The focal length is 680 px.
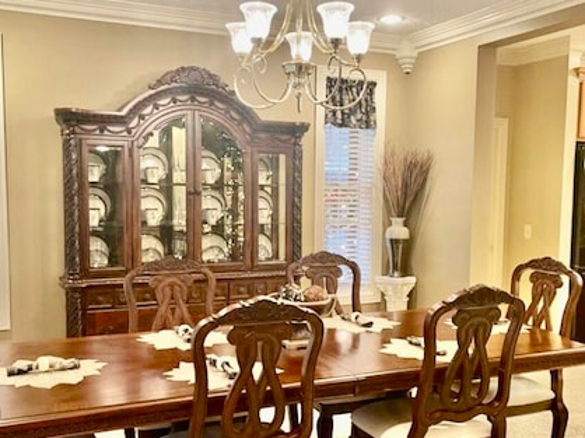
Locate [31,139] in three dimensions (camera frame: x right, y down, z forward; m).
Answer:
(-1.69, -0.51, 4.50)

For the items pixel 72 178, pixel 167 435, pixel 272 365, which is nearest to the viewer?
pixel 272 365

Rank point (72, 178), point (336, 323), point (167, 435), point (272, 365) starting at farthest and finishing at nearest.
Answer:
point (72, 178) → point (336, 323) → point (167, 435) → point (272, 365)

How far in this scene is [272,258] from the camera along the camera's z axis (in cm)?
485

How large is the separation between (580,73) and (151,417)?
4.82 metres

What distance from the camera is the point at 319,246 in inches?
212

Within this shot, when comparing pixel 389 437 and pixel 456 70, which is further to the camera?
pixel 456 70

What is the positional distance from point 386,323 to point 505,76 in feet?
11.6

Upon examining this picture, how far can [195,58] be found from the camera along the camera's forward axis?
4.96 m

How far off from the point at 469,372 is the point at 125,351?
1.40m

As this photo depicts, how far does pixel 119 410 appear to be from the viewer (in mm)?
2145

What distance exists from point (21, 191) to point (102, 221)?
59cm

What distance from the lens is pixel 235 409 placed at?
2205mm

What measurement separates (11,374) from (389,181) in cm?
364

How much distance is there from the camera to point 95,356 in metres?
2.79

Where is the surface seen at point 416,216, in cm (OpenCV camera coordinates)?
(100, -2, 555)

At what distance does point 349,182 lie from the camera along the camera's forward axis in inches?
217

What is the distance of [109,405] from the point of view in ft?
7.09

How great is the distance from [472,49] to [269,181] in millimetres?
1733

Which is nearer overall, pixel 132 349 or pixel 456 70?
pixel 132 349

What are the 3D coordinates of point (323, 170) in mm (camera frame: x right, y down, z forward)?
(247, -381, 5396)

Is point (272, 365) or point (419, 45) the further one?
point (419, 45)

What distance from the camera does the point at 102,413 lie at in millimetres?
2122
